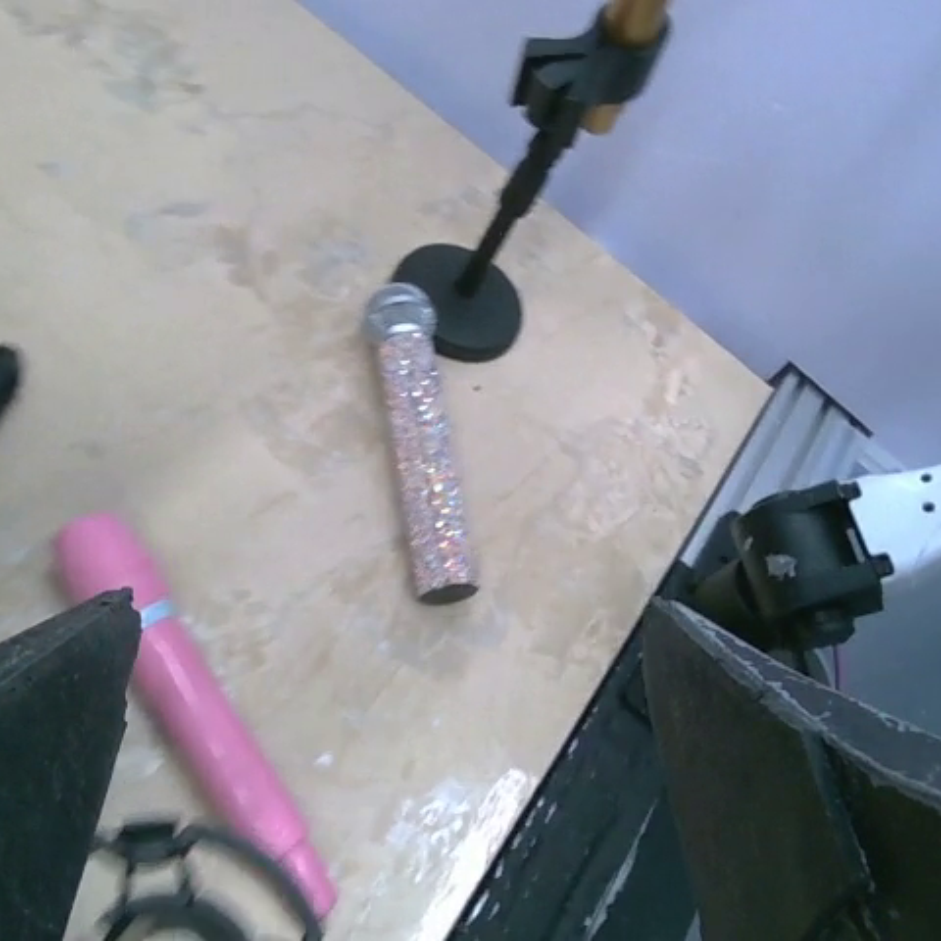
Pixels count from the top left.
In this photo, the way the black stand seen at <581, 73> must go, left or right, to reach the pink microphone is left.
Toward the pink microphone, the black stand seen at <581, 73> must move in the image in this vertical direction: down.
